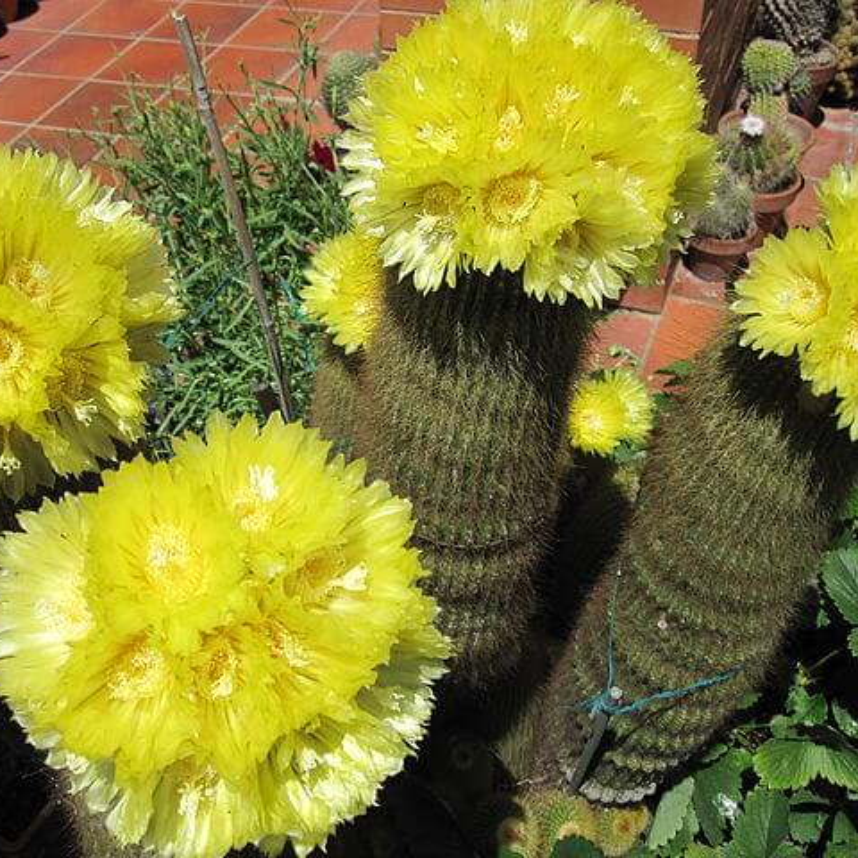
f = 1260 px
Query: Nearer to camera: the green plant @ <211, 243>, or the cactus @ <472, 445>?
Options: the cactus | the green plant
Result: the cactus
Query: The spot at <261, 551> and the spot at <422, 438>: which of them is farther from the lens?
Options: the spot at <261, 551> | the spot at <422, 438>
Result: the spot at <422, 438>
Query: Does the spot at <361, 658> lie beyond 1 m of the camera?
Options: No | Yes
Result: No
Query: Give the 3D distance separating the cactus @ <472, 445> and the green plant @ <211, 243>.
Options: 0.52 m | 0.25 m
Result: 0.52 m
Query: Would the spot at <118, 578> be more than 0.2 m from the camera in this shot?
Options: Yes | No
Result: Yes
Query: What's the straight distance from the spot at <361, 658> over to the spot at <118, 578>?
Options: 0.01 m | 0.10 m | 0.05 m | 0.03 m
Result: 0.10 m
